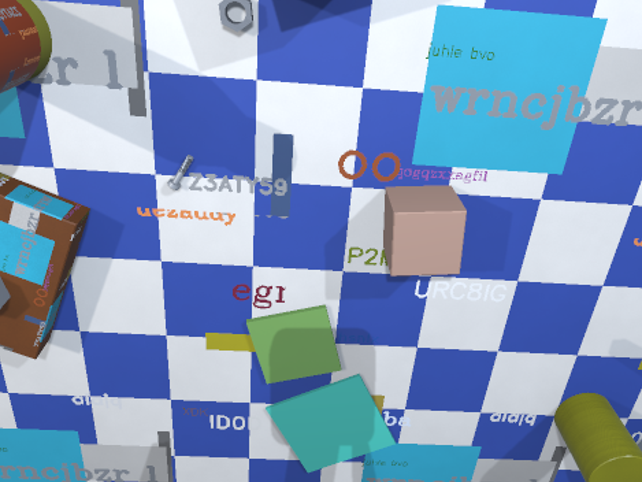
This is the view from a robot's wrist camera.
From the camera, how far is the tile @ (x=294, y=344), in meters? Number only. 0.395
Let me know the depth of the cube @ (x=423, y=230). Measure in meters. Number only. 0.317
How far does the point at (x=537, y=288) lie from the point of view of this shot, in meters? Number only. 0.383
